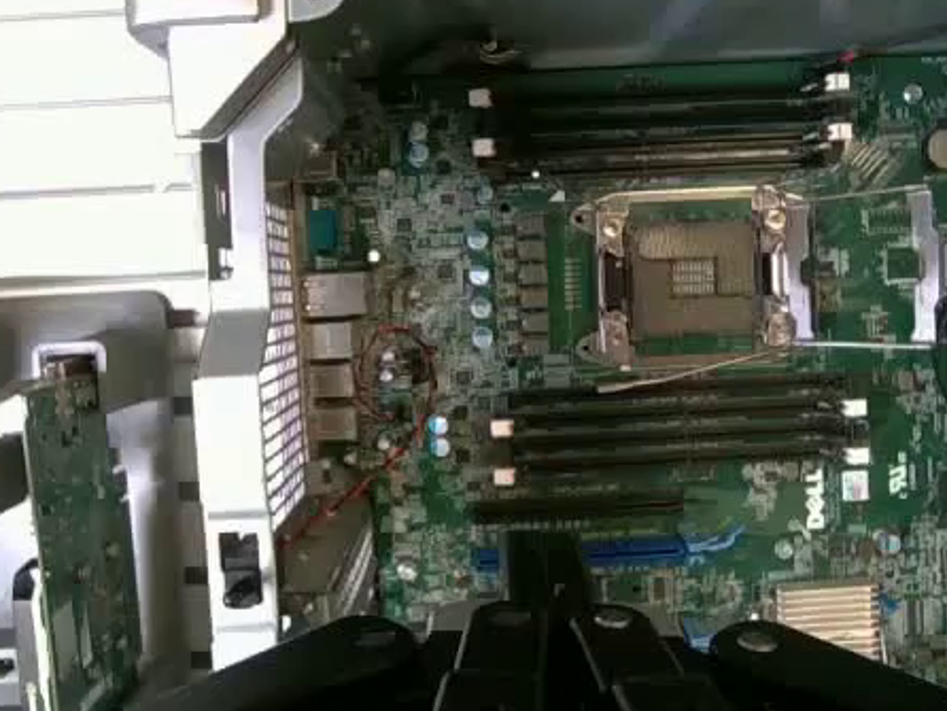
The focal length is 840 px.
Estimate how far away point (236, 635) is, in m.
0.21
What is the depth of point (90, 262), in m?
0.38
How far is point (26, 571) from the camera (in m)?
0.31
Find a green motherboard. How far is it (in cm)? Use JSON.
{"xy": [793, 480], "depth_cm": 36.4}
